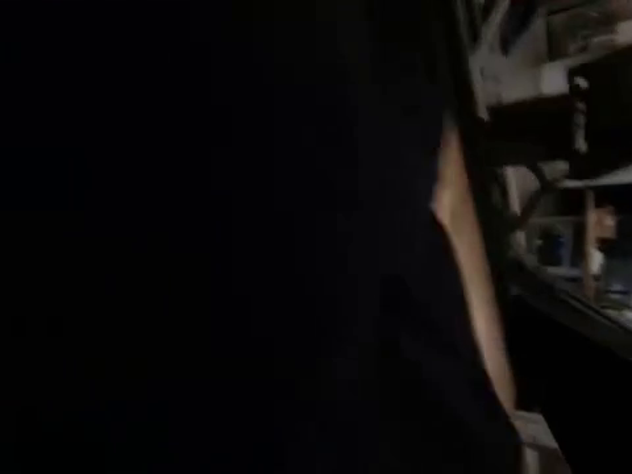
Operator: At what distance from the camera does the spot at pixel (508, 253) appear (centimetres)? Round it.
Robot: ~41 centimetres
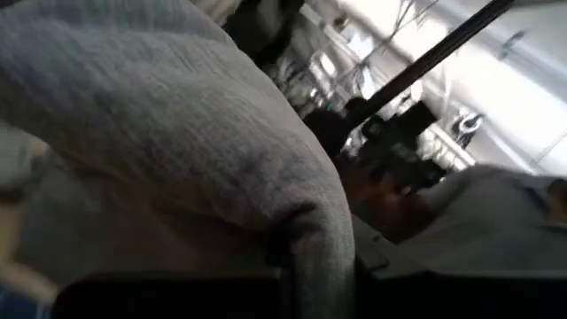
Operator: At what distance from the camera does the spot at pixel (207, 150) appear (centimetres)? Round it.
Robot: ~8 centimetres
